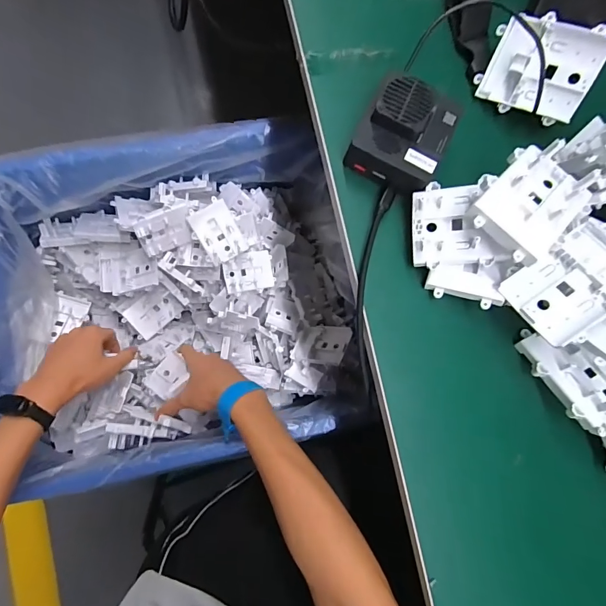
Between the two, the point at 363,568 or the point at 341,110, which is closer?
the point at 363,568

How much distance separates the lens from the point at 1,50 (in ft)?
3.446

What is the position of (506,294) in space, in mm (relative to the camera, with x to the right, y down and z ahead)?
(157, -5, 317)

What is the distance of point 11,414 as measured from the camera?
0.390m

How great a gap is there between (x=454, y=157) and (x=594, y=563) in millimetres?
378

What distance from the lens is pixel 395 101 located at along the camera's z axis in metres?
0.317

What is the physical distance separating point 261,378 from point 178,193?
31.2cm

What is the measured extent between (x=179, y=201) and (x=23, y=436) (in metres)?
0.346

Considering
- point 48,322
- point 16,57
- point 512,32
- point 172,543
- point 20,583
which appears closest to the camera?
point 512,32

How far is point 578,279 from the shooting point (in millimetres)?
303

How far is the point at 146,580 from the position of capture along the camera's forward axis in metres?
0.412

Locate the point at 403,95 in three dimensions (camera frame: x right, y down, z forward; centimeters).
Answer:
(7.5, -15.8, 31.8)

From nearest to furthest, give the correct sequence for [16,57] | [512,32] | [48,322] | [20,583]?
[512,32] → [48,322] → [20,583] → [16,57]

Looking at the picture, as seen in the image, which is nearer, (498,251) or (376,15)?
(498,251)

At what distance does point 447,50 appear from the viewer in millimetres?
375

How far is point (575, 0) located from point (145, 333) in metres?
0.628

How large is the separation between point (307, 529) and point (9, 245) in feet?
1.705

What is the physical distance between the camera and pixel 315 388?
1.775 ft

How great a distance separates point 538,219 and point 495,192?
0.119 feet

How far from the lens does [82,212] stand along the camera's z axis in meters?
0.589

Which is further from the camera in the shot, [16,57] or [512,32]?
[16,57]

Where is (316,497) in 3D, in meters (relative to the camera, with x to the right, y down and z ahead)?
(0.011, 0.182, 0.353)

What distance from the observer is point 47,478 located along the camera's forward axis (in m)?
0.426
